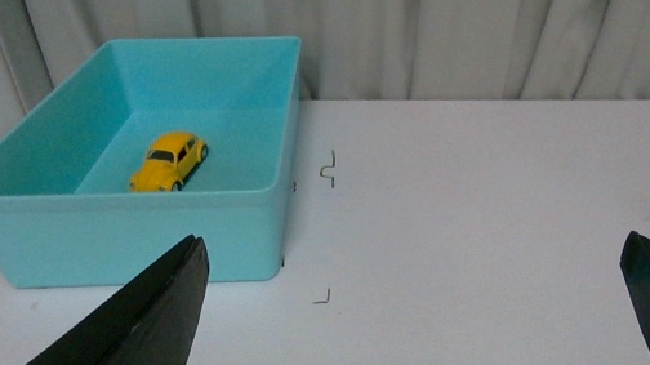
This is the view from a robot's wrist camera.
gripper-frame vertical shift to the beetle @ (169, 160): 20.1 cm down
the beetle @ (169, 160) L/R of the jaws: left
